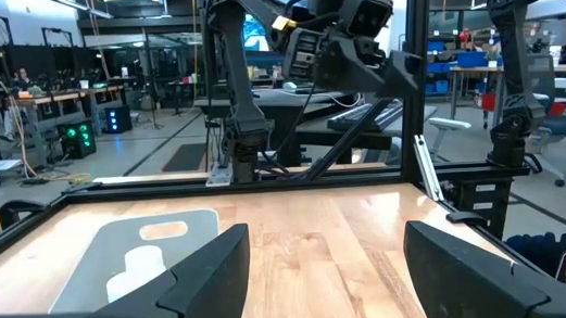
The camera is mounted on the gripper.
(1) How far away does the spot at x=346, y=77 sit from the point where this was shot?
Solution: 0.38 m.
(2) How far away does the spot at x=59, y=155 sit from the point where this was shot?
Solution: 3.92 m.
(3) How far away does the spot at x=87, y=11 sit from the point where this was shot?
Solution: 4.70 m.
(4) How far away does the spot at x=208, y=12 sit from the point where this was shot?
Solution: 0.69 m.
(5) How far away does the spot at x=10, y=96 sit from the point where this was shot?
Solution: 3.48 m.
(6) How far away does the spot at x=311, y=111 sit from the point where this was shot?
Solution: 1.16 m.
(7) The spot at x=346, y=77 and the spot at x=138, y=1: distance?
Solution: 5.14 m.
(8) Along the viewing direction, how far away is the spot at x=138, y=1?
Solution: 4.70 m.
